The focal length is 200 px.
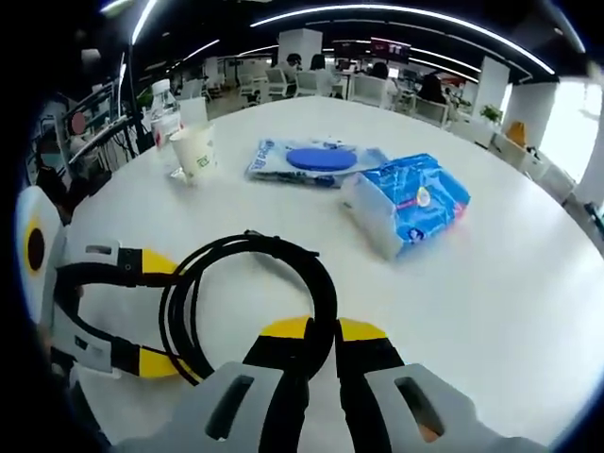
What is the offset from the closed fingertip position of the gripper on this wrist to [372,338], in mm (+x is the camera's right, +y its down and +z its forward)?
(13, -5, -47)

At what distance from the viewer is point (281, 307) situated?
15.1 cm

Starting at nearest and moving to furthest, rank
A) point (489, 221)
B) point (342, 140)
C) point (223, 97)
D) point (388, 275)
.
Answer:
point (388, 275)
point (489, 221)
point (342, 140)
point (223, 97)

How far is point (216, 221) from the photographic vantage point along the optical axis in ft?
0.706

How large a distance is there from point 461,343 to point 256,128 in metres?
0.580

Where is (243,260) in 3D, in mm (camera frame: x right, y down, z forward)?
(-74, 30, 180)

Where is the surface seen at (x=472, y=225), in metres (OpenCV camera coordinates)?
(0.227, -0.006, 0.233)

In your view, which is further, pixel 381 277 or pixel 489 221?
pixel 489 221

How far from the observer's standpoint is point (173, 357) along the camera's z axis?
9.2 cm

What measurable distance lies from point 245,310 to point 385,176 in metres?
0.174

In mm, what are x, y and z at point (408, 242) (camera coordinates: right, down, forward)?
(80, 12, 168)

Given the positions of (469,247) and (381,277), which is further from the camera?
(469,247)

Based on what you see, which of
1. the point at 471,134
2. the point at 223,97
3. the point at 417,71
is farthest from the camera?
the point at 223,97

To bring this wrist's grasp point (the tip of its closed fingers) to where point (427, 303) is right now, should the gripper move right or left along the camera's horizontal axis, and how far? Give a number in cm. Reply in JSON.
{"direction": "right", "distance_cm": 8.7}

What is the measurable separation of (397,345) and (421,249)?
0.363 ft

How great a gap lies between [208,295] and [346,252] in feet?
0.452

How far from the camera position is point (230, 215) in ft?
0.730

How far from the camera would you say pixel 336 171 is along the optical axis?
0.904 ft

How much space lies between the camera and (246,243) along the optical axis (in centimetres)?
16.8

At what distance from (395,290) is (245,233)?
0.160 m

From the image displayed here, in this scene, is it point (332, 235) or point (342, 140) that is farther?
point (342, 140)

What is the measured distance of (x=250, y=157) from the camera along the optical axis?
33.3 centimetres

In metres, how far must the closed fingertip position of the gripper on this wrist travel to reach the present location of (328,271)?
0.053

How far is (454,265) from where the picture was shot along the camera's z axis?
0.602 ft

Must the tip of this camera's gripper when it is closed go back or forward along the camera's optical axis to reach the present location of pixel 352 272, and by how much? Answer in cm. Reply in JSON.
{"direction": "forward", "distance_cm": 5.0}

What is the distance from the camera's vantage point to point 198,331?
126mm

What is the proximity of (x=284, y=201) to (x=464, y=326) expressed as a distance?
0.803 ft
